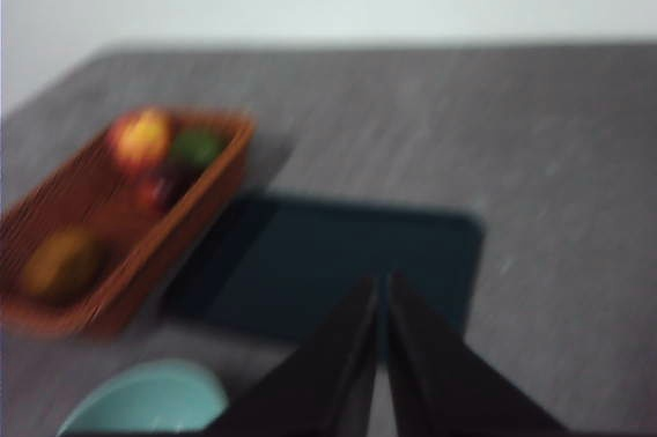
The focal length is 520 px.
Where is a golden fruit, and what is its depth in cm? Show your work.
Pixel: (58, 261)
Edges: (44, 241), (78, 295)
Span in the image = √((78 − 44)² + (295 − 241)²) = 64 px
Real span ≈ 5.9 cm
Depth = focal length × real span / span in the image = 520 × 5.9 / 64 = 47.9 cm
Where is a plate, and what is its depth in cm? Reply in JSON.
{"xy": [336, 264], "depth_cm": 47.5}
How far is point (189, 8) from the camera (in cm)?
88.6
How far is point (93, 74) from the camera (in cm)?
91.3
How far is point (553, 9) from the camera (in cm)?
69.1
